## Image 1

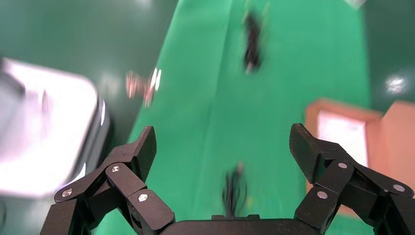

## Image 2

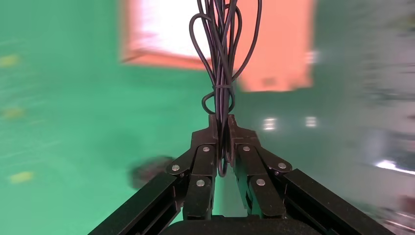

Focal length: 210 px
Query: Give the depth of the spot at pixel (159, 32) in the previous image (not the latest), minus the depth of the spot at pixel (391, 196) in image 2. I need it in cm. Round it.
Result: -31 centimetres
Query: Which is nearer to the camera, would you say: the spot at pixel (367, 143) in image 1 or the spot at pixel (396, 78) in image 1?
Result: The spot at pixel (367, 143) in image 1
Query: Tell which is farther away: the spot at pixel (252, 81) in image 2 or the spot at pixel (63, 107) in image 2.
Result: The spot at pixel (252, 81) in image 2
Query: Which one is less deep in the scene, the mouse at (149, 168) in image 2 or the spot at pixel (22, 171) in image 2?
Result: The spot at pixel (22, 171) in image 2
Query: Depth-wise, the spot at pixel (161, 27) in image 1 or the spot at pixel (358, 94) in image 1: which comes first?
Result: The spot at pixel (161, 27) in image 1
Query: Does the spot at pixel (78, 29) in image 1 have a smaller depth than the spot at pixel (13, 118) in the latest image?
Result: No
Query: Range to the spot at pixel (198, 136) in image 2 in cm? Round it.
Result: 13 centimetres
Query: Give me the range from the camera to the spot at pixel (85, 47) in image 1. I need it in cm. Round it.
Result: 45 centimetres
